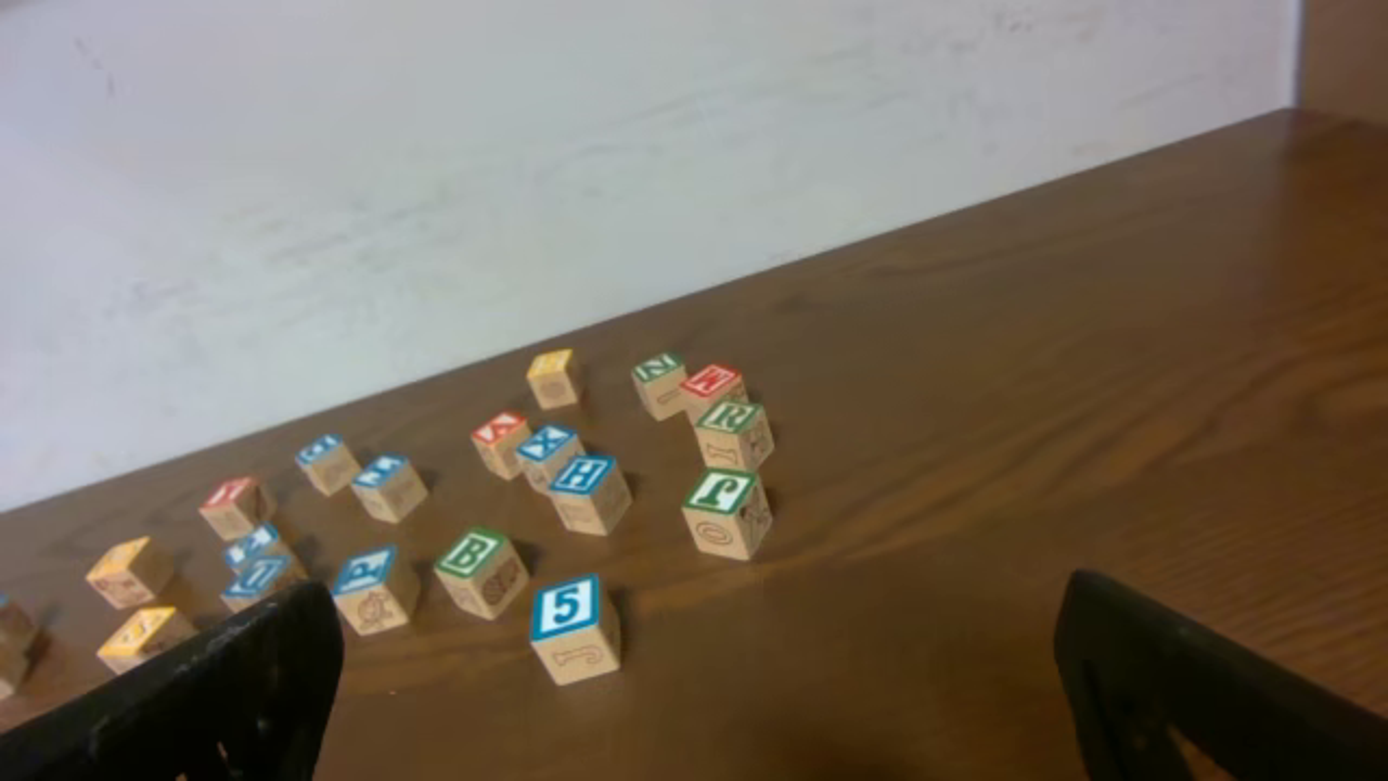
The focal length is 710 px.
### Looking at the picture, what's the actual width of the cube near (725, 506)? Tell me briefly.
It measures about 0.041 m.

### open gripper how much for the block near (575, 630)? Tell me briefly.
0.036 m

### How far is the cube near (725, 506) from me, looking through this camera? Tell me briefly.
The camera is 0.325 m from the cube near (725, 506).

